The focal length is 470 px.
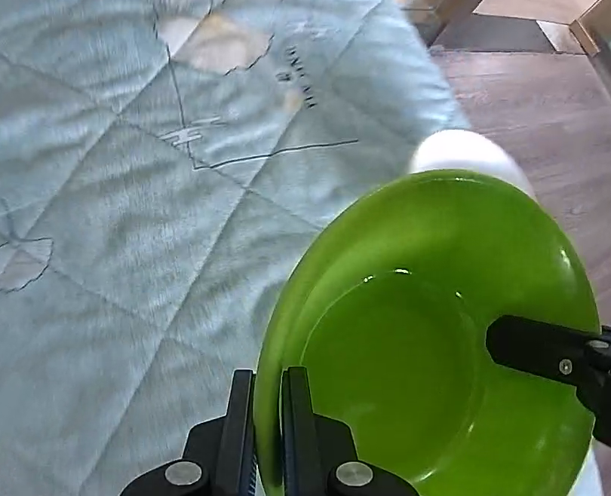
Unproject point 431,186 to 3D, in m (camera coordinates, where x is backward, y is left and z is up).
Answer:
(-0.135, -0.038, 0.019)

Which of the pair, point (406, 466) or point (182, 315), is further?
point (182, 315)

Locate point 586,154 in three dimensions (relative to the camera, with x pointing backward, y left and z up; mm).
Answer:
(-1263, -904, 299)

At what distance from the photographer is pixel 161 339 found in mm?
254

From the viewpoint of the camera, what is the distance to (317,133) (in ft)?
1.078

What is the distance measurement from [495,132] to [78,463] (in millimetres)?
1178

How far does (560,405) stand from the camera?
14.5 centimetres

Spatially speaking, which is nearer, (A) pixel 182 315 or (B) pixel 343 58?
(A) pixel 182 315

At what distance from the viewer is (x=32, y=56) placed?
0.276 metres

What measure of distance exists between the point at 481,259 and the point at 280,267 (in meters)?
0.154

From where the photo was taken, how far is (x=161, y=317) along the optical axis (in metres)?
0.258

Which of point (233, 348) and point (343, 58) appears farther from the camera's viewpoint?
point (343, 58)

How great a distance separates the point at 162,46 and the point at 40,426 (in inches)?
10.81

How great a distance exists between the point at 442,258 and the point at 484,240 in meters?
0.017

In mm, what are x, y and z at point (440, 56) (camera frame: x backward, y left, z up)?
(-1127, -368, 513)

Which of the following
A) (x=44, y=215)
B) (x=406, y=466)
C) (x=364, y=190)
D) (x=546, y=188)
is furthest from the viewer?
(x=546, y=188)

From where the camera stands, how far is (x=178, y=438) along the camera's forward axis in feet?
0.789

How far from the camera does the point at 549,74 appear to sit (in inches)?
52.32

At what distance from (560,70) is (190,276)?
5.249 ft

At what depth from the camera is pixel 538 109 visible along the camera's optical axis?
1.232 meters

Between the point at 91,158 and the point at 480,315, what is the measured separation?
0.800 ft

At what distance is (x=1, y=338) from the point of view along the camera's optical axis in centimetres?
22.2

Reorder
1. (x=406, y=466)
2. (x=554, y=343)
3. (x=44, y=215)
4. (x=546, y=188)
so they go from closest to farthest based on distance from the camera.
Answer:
(x=554, y=343) < (x=406, y=466) < (x=44, y=215) < (x=546, y=188)
